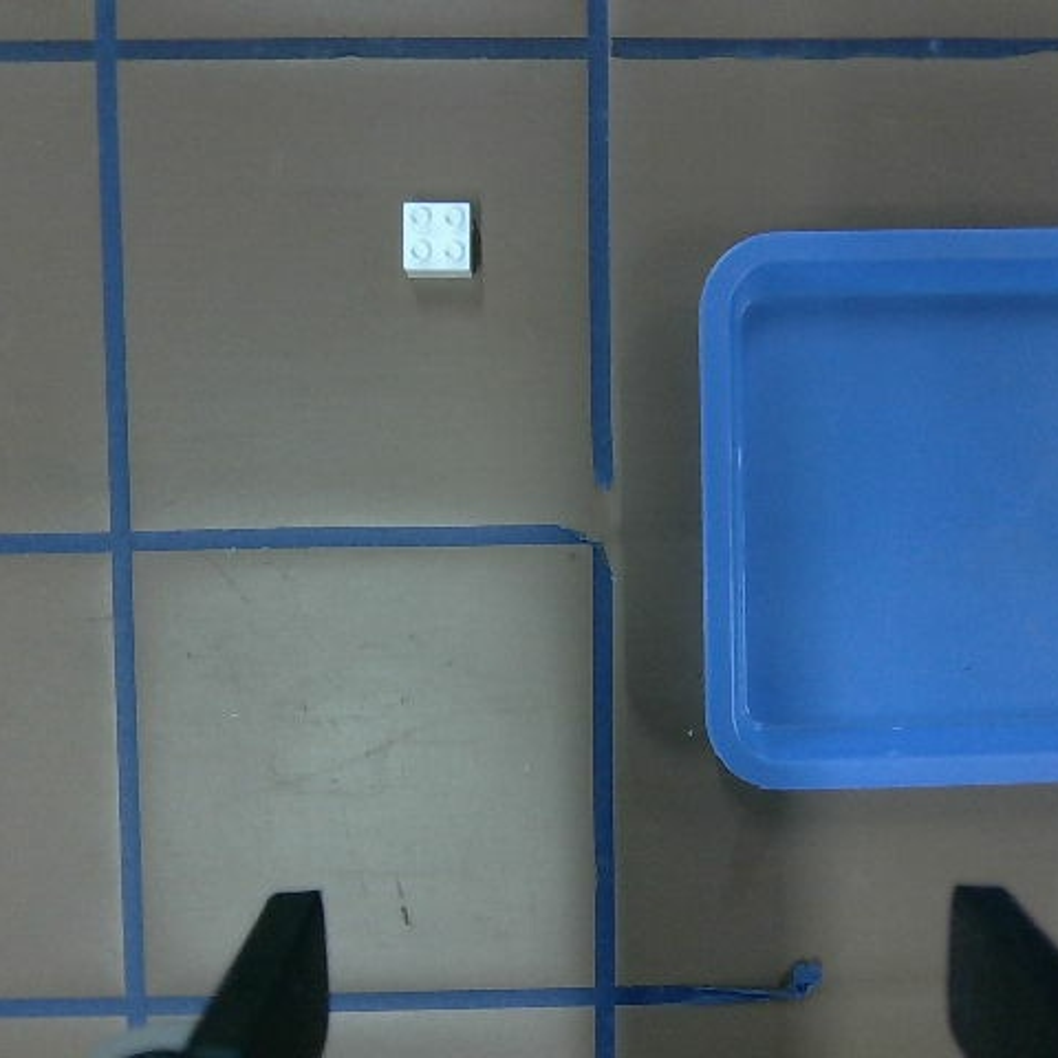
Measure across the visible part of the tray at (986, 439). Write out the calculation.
Physical size: about 26.4 cm
Opposite edges: (980, 232), (987, 781)
Size in the image = sqrt((987 - 980)^2 + (781 - 232)^2) = 549 px
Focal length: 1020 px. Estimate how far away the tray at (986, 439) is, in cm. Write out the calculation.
Distance from the camera = focal length * physical size / size in the image = 1020 * 26.4 / 549 = 49.0 cm
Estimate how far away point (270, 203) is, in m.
0.509
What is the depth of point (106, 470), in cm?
51.4
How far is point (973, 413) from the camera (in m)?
0.518
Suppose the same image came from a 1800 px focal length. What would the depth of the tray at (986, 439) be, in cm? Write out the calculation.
Distance from the camera = focal length * physical size / size in the image = 1800 * 26.4 / 549 = 86.6 cm
